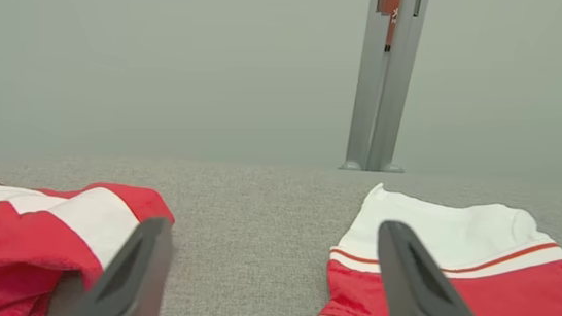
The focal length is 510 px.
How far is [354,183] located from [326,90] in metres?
0.34

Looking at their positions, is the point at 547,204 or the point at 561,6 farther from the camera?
the point at 561,6

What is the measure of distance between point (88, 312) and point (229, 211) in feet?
1.00

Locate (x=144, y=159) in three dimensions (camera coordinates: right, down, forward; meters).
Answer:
(-0.131, 0.001, 0.478)

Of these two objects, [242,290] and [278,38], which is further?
[278,38]

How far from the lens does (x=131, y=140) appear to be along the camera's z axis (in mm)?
782

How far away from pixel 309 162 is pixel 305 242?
0.47m

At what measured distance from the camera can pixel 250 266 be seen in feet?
1.04

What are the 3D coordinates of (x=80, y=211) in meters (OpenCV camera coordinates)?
(-0.112, 0.030, 0.275)

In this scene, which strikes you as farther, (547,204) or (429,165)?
(429,165)

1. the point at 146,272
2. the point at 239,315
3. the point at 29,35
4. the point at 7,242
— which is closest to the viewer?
the point at 146,272

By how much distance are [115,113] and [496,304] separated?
0.62 metres

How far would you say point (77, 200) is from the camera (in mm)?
286

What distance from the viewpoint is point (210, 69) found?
0.74 meters

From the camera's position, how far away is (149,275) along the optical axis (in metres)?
0.09

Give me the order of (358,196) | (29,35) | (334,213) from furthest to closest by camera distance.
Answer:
(29,35) → (358,196) → (334,213)

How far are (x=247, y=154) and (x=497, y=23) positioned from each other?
1.336ft

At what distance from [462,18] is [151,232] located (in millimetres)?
728

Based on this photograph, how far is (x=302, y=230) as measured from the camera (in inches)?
14.34

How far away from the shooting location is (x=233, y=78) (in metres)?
0.75

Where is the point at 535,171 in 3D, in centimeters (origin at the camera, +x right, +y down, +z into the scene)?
(41.3, 2.3, 83.1)

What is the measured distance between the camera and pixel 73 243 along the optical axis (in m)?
0.25

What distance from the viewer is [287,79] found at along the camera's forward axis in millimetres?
758
